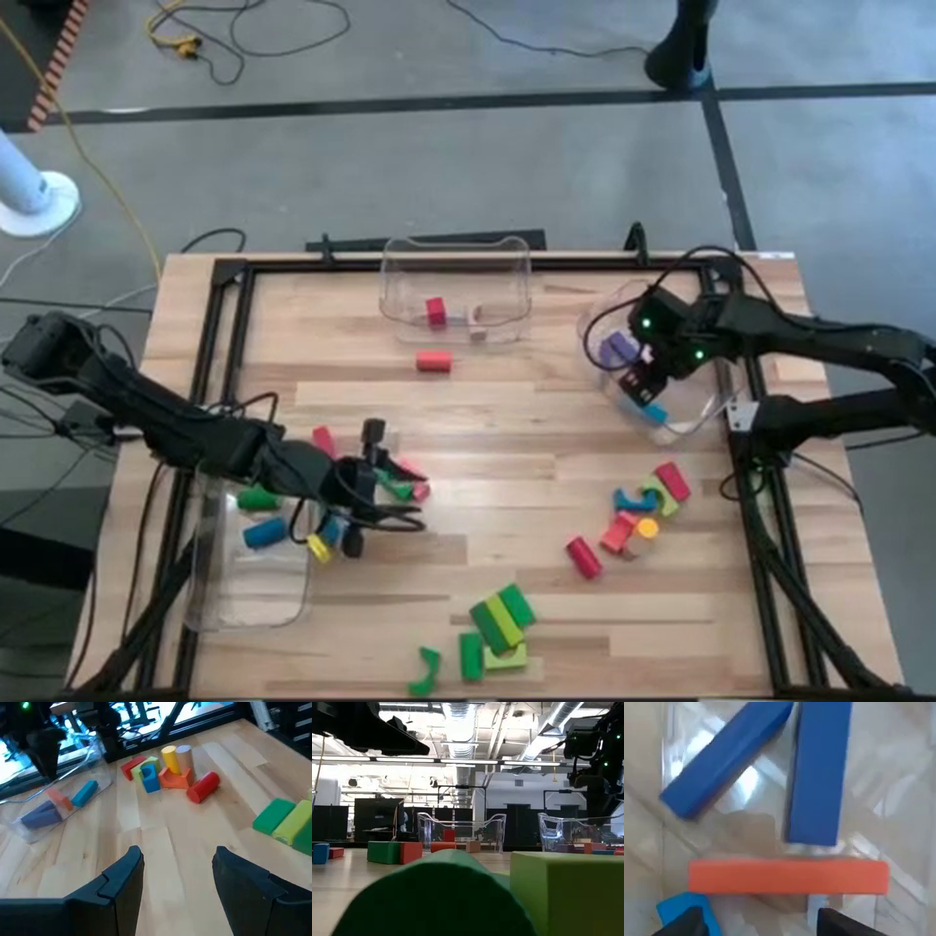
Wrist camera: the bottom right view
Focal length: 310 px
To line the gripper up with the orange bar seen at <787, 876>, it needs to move 1.3 cm to the right.
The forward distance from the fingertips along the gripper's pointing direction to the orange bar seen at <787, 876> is 3.1 cm.
